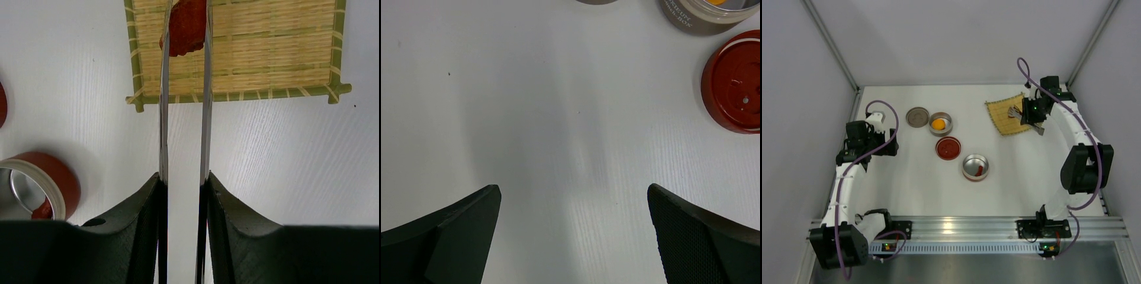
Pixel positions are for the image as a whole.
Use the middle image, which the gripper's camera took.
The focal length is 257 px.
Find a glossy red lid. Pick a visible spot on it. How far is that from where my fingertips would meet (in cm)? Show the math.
Where the fingertips would meet: at (571, 190), depth ≈ 14.9 cm
Glossy red lid: at (743, 81), depth ≈ 29.6 cm
Ahead = object depth - fingertip depth = 29.6 - 14.9 = 14.7 cm
Right of the fingertips ≈ 20.2 cm
Down from the fingertips ≈ -10.8 cm
Total distance = sqrt(ahead^2 + right^2 + down^2) = sqrt(14.7^2 + 20.2^2 + (-10.8)^2) = 27.2 cm
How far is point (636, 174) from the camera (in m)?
0.299
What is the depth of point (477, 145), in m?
0.291
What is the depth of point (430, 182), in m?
0.289
